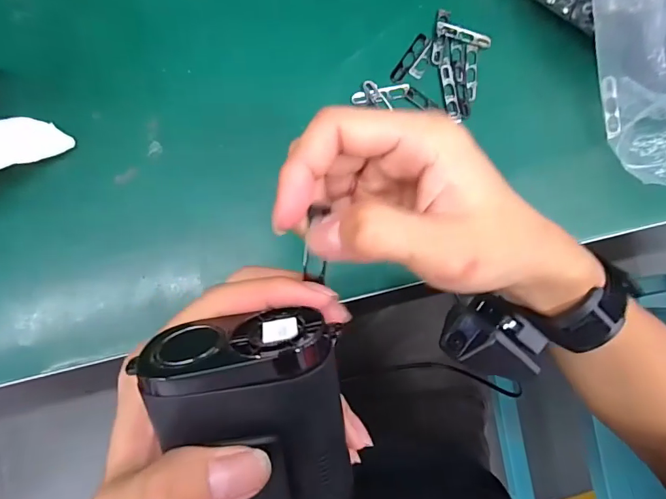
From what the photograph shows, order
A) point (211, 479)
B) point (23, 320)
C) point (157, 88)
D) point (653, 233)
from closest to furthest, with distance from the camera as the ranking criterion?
1. point (211, 479)
2. point (23, 320)
3. point (157, 88)
4. point (653, 233)

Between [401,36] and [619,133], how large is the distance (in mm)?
175

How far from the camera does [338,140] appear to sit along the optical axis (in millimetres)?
168

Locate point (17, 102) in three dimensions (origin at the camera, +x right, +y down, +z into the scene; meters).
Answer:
(-0.197, -0.092, 0.276)

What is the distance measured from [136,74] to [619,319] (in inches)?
12.85

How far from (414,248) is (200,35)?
243mm

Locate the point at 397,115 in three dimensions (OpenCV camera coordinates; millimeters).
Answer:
(24, -50, 164)

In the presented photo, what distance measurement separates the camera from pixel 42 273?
0.899 ft

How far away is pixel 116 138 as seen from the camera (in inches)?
11.35

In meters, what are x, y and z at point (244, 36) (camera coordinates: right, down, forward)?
(-0.063, -0.150, 0.310)

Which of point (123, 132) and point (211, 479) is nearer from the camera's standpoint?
point (211, 479)

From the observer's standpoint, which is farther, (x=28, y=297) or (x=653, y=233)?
(x=653, y=233)

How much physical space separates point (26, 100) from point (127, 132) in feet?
0.202

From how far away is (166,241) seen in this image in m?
0.291

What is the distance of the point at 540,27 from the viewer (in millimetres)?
347

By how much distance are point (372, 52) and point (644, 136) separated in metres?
0.206

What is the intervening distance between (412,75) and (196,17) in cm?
15.8

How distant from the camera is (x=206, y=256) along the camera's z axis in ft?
0.967

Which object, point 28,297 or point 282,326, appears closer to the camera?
point 282,326

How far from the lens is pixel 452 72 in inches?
12.70

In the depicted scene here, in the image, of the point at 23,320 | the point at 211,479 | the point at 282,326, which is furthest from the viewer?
the point at 23,320

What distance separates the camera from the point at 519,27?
0.357m

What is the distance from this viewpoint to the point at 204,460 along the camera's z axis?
0.134 metres
